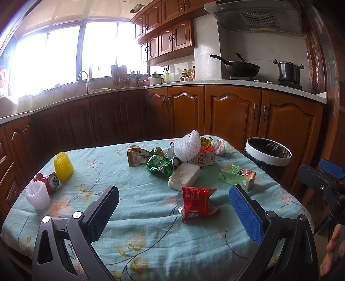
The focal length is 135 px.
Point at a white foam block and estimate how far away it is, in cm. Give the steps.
Position in the image: (184, 176)
Edges: (176, 169), (193, 184)
Apparent size = √((193 − 176)² + (184 − 169)²) = 23 px
Actual size ≈ 6.3 cm
Distance from the camera = focal length × actual size / apparent size = 135 × 6.3 / 23 = 37.0 cm
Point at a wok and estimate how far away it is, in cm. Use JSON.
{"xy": [241, 67], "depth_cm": 84.4}
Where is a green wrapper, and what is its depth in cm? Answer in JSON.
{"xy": [160, 164], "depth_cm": 40.4}
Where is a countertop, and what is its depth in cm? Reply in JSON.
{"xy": [215, 83], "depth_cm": 91.1}
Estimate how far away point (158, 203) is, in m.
0.28
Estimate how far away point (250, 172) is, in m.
0.32
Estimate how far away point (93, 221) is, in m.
0.06
